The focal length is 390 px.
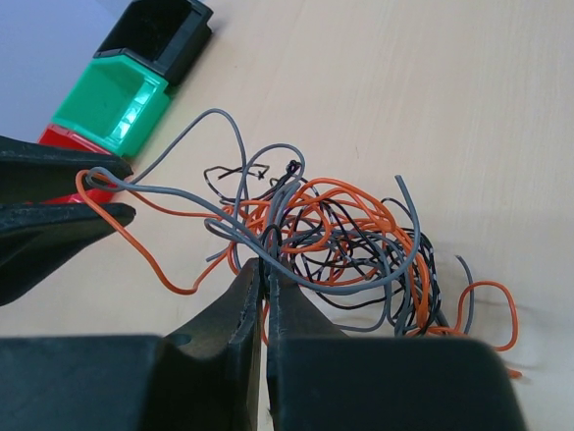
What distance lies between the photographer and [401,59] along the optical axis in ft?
1.030

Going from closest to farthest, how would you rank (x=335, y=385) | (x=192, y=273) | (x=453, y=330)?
(x=335, y=385) → (x=453, y=330) → (x=192, y=273)

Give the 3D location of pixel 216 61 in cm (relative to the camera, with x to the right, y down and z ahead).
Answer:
(-9.4, -20.6, 51.6)

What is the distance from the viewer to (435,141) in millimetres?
262

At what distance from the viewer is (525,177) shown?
21.7 centimetres

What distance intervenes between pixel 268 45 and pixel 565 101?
322mm

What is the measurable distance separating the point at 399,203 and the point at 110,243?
1.188ft

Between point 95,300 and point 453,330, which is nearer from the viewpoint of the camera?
point 453,330

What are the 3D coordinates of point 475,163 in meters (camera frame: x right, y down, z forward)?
(0.116, -0.032, 0.238)

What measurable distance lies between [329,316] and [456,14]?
0.250 metres

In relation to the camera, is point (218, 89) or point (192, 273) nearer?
point (192, 273)

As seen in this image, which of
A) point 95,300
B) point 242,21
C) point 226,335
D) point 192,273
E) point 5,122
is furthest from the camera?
point 5,122

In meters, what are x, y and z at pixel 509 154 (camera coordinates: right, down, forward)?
(0.131, -0.036, 0.228)

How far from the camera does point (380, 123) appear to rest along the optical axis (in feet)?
0.979

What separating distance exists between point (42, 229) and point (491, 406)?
0.538 feet

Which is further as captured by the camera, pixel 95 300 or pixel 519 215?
pixel 95 300

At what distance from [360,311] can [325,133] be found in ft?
0.518

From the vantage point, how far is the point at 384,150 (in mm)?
284

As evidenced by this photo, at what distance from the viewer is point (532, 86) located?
23.8cm

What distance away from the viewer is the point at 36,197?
18.2cm

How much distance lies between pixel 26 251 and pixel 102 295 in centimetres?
28.9

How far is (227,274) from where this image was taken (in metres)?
0.324

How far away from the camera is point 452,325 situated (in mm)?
206
